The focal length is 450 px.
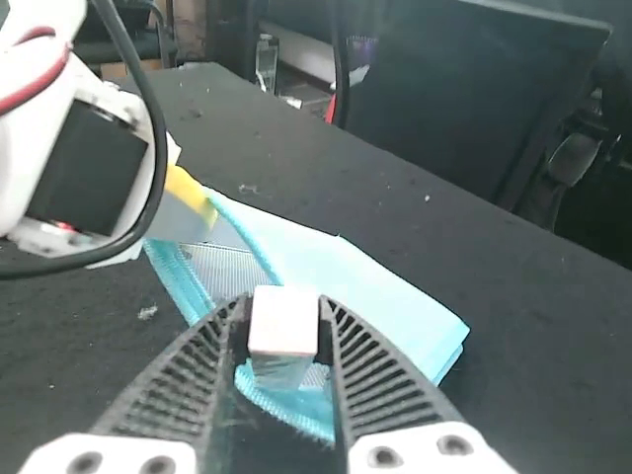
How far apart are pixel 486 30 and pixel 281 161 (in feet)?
1.495

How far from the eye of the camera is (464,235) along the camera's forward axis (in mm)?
398

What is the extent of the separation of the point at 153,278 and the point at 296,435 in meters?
0.144

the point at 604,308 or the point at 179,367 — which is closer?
the point at 179,367

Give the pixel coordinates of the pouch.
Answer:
(375, 286)

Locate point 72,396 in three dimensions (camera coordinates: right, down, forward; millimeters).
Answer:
(-126, 88, 240)

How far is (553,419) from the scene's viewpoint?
10.72 inches

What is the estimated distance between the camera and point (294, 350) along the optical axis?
0.386 feet

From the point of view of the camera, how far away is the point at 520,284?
1.178 feet

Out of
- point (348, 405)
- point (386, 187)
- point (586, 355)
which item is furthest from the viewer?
point (386, 187)

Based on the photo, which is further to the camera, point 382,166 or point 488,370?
point 382,166

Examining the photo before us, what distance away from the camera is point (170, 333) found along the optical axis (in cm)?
27.8

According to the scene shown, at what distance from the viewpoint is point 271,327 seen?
11.9 centimetres

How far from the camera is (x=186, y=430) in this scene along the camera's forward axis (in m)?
0.082

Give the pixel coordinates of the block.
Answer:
(283, 329)

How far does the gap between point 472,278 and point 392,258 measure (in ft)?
0.211

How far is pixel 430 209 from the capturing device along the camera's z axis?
422mm

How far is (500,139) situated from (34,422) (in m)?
0.796

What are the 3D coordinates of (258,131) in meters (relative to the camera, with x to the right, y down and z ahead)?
(-0.057, -0.109, 0.494)
